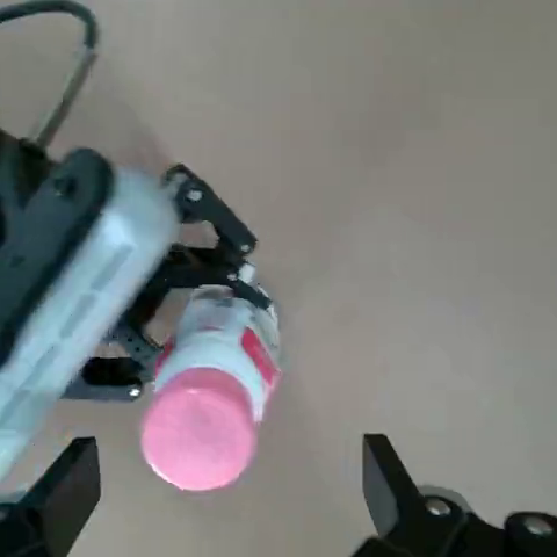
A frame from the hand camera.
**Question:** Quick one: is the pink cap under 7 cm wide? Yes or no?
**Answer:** yes

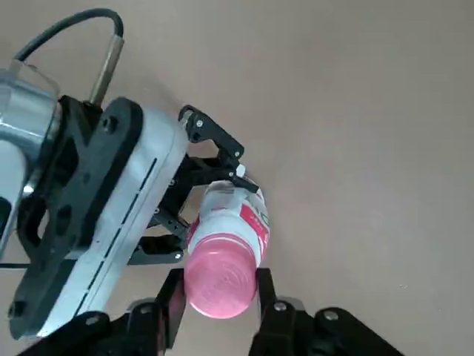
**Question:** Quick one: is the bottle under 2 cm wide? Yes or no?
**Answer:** no

